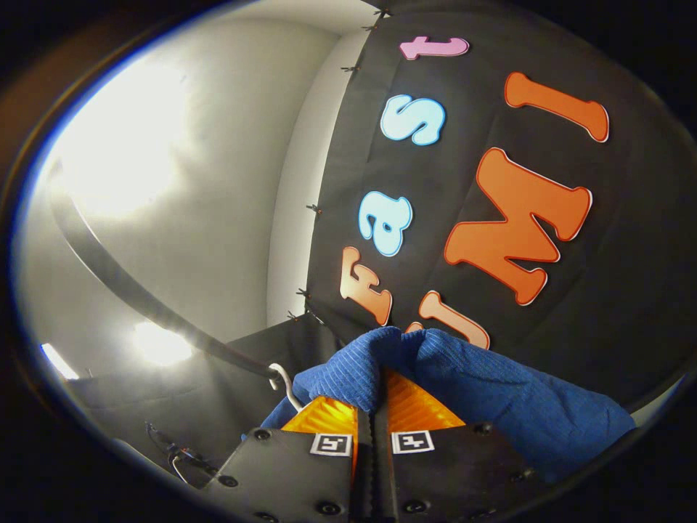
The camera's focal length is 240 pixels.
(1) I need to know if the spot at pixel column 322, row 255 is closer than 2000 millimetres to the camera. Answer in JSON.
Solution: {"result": true}
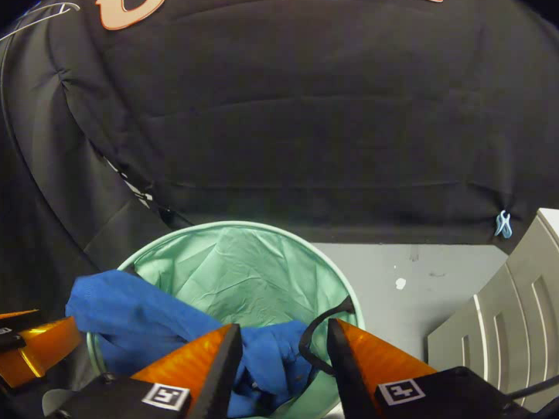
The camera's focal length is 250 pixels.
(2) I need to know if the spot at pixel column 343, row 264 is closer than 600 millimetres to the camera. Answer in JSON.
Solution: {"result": false}
